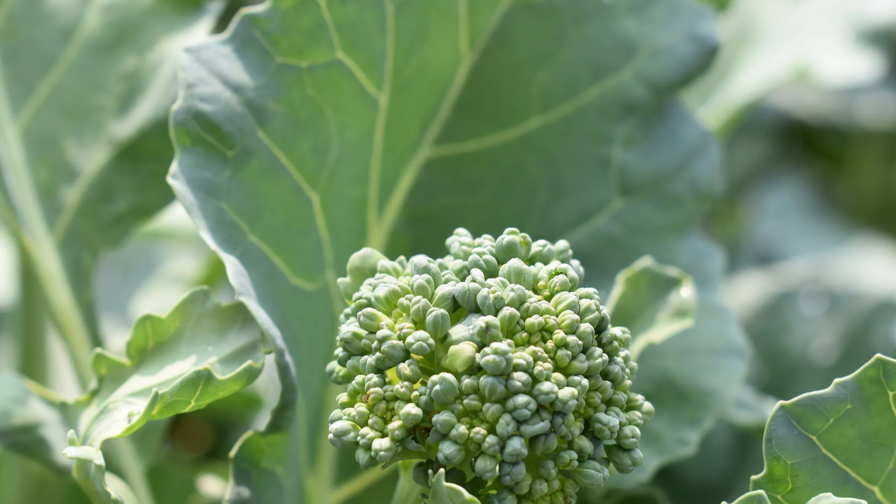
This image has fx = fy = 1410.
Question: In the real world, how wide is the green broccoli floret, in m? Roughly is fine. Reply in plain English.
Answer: Side to side, the width of the green broccoli floret is about 0.05 meters.

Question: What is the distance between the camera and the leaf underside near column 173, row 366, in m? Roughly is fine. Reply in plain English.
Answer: The z-distance from the camera to the leaf underside near column 173, row 366 is 0.24 meters.

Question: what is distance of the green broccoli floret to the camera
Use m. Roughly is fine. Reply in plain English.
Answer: Relative to the camera, the green broccoli floret sits at a depth of 0.21 meters.

